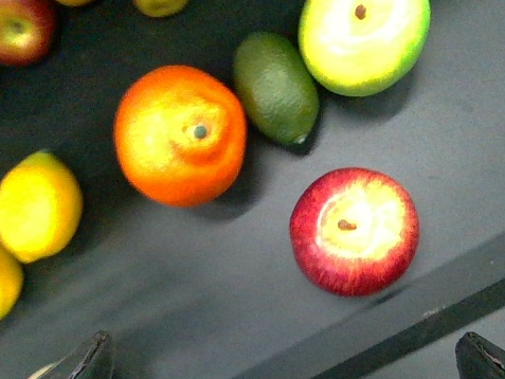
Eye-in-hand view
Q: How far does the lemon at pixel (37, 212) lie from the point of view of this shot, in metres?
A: ~0.325 m
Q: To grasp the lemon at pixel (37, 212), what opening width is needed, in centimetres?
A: ~8.0 cm
